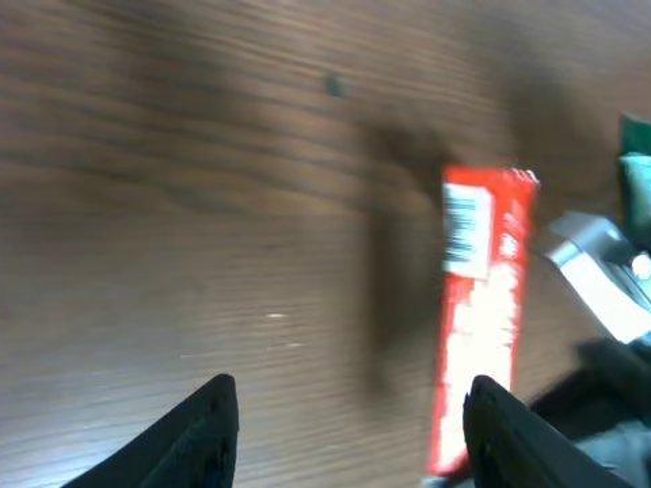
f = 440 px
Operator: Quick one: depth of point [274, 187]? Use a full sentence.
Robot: From the viewpoint of this photo, point [274, 187] is 23.5 cm away.
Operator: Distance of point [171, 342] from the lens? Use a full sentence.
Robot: Seen from the camera, point [171, 342] lies at a depth of 20.4 cm.
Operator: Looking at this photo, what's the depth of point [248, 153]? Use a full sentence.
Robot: The range from the camera to point [248, 153] is 23.0 cm.
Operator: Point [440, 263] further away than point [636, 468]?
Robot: Yes.
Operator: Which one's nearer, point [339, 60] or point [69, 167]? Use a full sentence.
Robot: In this photo, of point [339, 60] and point [69, 167], the one closer to the camera is point [69, 167].
